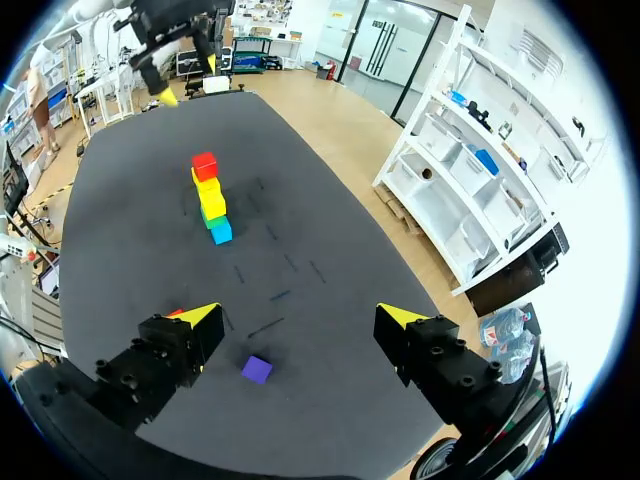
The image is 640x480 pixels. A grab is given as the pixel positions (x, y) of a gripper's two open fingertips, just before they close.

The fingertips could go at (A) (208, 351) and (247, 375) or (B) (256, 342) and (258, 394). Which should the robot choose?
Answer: B

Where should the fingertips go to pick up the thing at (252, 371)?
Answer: [[239, 360], [274, 377]]

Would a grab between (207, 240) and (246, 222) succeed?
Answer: No

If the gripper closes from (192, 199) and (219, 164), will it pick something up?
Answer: Yes

